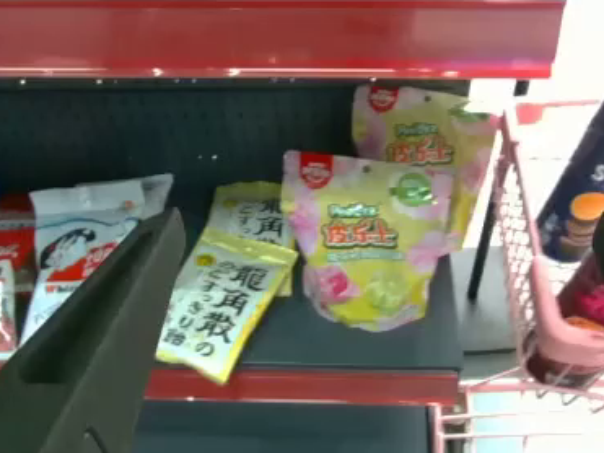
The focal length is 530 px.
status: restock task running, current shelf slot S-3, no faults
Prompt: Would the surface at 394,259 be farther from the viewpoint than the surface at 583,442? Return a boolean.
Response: False

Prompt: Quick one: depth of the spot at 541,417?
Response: Depth: 40.4 in.

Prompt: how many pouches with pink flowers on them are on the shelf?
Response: there are two of them, one partly behind the other.

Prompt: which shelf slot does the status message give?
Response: slot S-3

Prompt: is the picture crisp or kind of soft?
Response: it's kind of soft and a bit blurry, so small print is hard to read.

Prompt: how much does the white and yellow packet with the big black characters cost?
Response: i can't tell its price from the photo.

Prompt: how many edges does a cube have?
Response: a cube has twelve edges.

